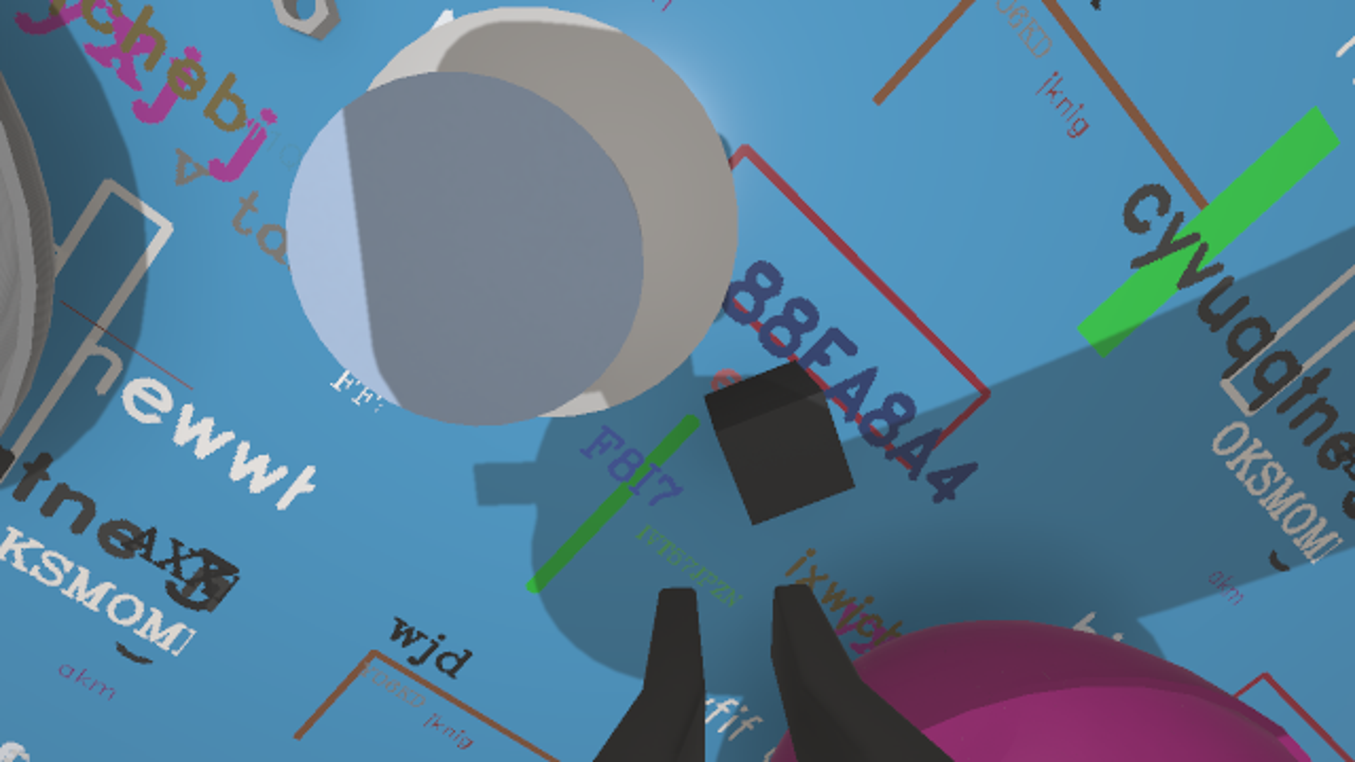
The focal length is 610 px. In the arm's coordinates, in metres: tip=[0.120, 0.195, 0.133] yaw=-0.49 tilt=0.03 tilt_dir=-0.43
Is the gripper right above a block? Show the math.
Block: pixel (780, 441)
Going straight down, the gripper lands at: (680, 380)
Gap right in the picture ≈ 0.025 m
Gap up in the picture ≈ -0.009 m
Picture right, in the arm's axes = (cos(yaw), sin(yaw)) = (cos(-0.49), sin(-0.49)) = (0.882, -0.471)
Picture up, in the arm's axes = (-sin(yaw), cos(yaw)) = (0.471, 0.882)
Move = gap right × picture right + gap up × picture up = 0.025 × (0.882, -0.471) + (-0.009) × (0.471, 0.882) = (0.018, -0.020) m
Goal = tip + move = (0.120, 0.195) + (0.018, -0.020) = (0.138, 0.175) m
Length of the move = √(0.018² + (-0.020)²) = 0.027 m
Lined up (within 0.02 m)? 0.027 ≥ 0.02, so no
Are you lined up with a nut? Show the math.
Nut: pixel (312, 24)
Going straight down, the gripper lands at: (680, 380)
Gap right in the picture ≈ -0.094 m
Gap up in the picture ≈ 0.100 m
Picture right, in the arm's axes = (cos(yaw), sin(yaw)) = (cos(-0.49), sin(-0.49)) = (0.882, -0.471)
Picture up, in the arm's axes = (-sin(yaw), cos(yaw)) = (0.471, 0.882)
Move = gap right × picture right + gap up × picture up = -0.094 × (0.882, -0.471) + 0.100 × (0.471, 0.882) = (-0.036, 0.132) m
Goal = tip + move = (0.120, 0.195) + (-0.036, 0.132) = (0.084, 0.327) m
Length of the move = √((-0.036)² + 0.132²) = 0.137 m
Lined up (within 0.02 m)? 0.137 ≥ 0.02, so no
